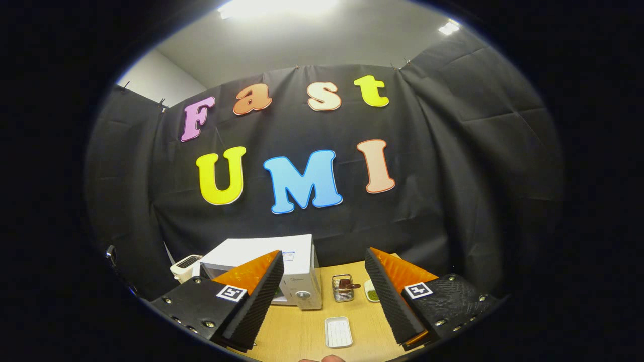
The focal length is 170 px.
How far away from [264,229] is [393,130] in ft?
2.91

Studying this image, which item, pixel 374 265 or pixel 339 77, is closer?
pixel 374 265

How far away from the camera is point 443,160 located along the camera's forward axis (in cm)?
65.0

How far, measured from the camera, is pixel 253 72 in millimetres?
766

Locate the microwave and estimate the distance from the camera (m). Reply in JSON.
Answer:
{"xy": [300, 264], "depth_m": 0.397}

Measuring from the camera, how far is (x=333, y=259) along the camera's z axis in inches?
28.46

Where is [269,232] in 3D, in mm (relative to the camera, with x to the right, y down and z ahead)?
(-256, 265, 716)

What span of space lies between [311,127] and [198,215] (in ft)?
2.63

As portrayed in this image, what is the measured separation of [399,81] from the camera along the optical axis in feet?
2.57

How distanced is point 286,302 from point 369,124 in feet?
3.24

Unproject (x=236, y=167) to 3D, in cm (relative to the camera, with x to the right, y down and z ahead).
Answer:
(-41.6, -9.3, 70.0)

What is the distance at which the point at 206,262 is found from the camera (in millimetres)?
380

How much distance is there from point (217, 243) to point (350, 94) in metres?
1.20

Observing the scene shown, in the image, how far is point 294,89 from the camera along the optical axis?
74.7 cm

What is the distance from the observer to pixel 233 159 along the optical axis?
69.8 centimetres

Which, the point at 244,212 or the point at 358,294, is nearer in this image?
the point at 358,294

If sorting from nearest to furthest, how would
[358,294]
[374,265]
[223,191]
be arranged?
[374,265] < [358,294] < [223,191]

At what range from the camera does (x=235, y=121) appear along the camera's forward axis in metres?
0.70
